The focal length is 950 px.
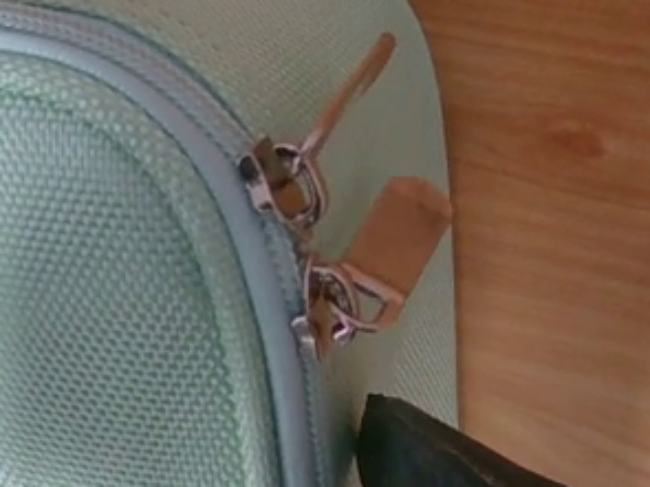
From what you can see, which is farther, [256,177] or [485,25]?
[485,25]

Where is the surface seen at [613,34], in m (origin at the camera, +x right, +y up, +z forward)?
(0.048, 0.036, 0.181)

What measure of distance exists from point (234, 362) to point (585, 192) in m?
0.10

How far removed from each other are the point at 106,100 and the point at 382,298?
55 millimetres

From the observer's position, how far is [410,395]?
0.583 feet

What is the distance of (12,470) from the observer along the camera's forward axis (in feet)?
0.46

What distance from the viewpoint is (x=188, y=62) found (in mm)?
120

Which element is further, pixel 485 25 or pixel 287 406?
pixel 485 25

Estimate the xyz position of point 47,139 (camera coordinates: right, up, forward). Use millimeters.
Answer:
(-35, 13, 116)

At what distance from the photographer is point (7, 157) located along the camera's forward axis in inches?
4.66

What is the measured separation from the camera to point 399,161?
17.1 cm

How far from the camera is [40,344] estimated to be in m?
0.13

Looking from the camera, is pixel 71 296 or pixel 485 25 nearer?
pixel 71 296

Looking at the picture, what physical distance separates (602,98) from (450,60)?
0.091ft

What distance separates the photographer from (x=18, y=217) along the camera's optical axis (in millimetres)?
121

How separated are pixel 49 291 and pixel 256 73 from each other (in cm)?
4.1

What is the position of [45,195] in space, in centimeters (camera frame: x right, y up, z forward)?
(-3.6, 0.6, 11.9)

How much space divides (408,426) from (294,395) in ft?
0.05

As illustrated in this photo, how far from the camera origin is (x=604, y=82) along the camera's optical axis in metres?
0.18

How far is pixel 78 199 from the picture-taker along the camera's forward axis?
0.386ft

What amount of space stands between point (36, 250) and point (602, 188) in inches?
4.46
